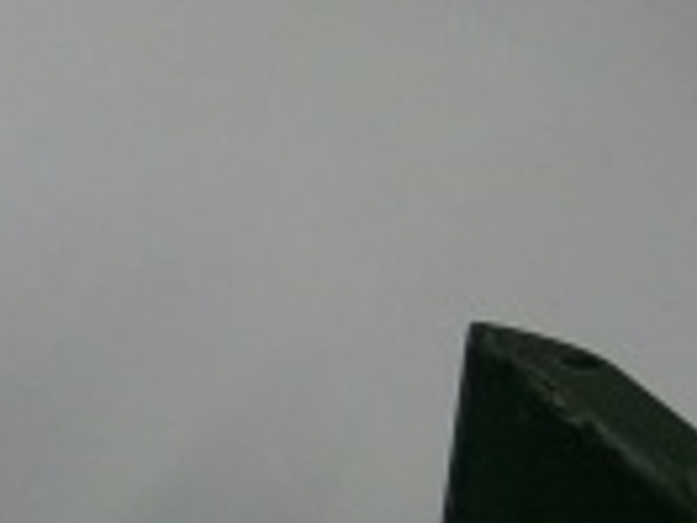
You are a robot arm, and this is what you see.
- Distance of the spot at pixel x=23, y=472 from the lens in centimetres? Round it.
- 17 cm
- How far apart are the spot at pixel x=319, y=235 and the spot at pixel x=155, y=351 in real space, point to point in centimetres? Round it.
- 4 cm
- If I drew a straight line from the spot at pixel x=7, y=29 to the spot at pixel x=504, y=488, how long would it be in centimetres? Round it.
- 17 cm
